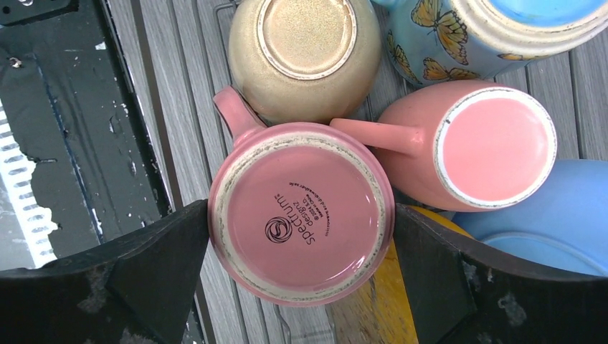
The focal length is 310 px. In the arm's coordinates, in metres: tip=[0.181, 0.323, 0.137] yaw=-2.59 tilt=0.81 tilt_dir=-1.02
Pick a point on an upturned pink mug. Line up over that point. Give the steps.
Upturned pink mug: at (300, 215)
Where the gripper would land: (299, 208)
Gap right in the image ≈ 0.000 m
Gap up in the image ≈ 0.000 m
Image right, in the arm's axes = (cos(yaw), sin(yaw)) = (cos(-2.59), sin(-2.59)) = (-0.852, -0.524)
Image up, in the arm's axes = (-sin(yaw), cos(yaw)) = (0.524, -0.852)
Move = gap right × image right + gap up × image up = 0.000 × (-0.852, -0.524) + 0.000 × (0.524, -0.852) = (0.000, 0.000) m
Goal = tip + move = (0.181, 0.323) + (0.000, 0.000) = (0.181, 0.323) m
Length of the move = √(0.000² + 0.000²) = 0.000 m
Lined up to begin with (within 0.02 m)? 0.000 < 0.02, so yes
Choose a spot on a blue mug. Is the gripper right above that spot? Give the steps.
Blue mug: at (459, 43)
Where the gripper would land: (299, 208)
Gap right in the image ≈ 0.078 m
Gap up in the image ≈ 0.080 m
Image right, in the arm's axes = (cos(yaw), sin(yaw)) = (cos(-2.59), sin(-2.59)) = (-0.852, -0.524)
Image up, in the arm's axes = (-sin(yaw), cos(yaw)) = (0.524, -0.852)
Move = gap right × image right + gap up × image up = 0.078 × (-0.852, -0.524) + 0.080 × (0.524, -0.852) = (-0.025, -0.109) m
Goal = tip + move = (0.181, 0.323) + (-0.025, -0.109) = (0.156, 0.214) m
Length of the move = √((-0.025)² + (-0.109)²) = 0.112 m
Lined up (within 0.02 m)? 0.112 ≥ 0.02, so no
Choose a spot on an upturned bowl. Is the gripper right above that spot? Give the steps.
Upturned bowl: at (305, 54)
Where the gripper would land: (299, 208)
Gap right in the image ≈ 0.002 m
Gap up in the image ≈ 0.085 m
Image right, in the arm's axes = (cos(yaw), sin(yaw)) = (cos(-2.59), sin(-2.59)) = (-0.852, -0.524)
Image up, in the arm's axes = (-sin(yaw), cos(yaw)) = (0.524, -0.852)
Move = gap right × image right + gap up × image up = 0.002 × (-0.852, -0.524) + 0.085 × (0.524, -0.852) = (0.043, -0.073) m
Goal = tip + move = (0.181, 0.323) + (0.043, -0.073) = (0.224, 0.250) m
Length of the move = √(0.043² + (-0.073)²) = 0.085 m
Lined up (within 0.02 m)? 0.085 ≥ 0.02, so no
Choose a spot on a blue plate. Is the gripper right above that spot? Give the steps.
Blue plate: at (545, 208)
Where the gripper would land: (299, 208)
Gap right in the image ≈ 0.131 m
Gap up in the image ≈ -0.002 m
Image right, in the arm's axes = (cos(yaw), sin(yaw)) = (cos(-2.59), sin(-2.59)) = (-0.852, -0.524)
Image up, in the arm's axes = (-sin(yaw), cos(yaw)) = (0.524, -0.852)
Move = gap right × image right + gap up × image up = 0.131 × (-0.852, -0.524) + (-0.002) × (0.524, -0.852) = (-0.113, -0.067) m
Goal = tip + move = (0.181, 0.323) + (-0.113, -0.067) = (0.068, 0.256) m
Length of the move = √((-0.113)² + (-0.067)²) = 0.131 m
Lined up (within 0.02 m)? 0.131 ≥ 0.02, so no
